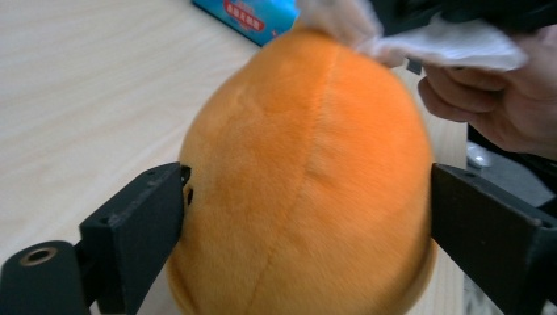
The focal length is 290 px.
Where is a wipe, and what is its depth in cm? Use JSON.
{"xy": [469, 43], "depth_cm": 11.2}
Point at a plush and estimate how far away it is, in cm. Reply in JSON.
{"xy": [306, 242], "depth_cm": 7.1}
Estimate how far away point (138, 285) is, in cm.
6.5
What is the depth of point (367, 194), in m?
0.09
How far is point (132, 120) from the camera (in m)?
0.21
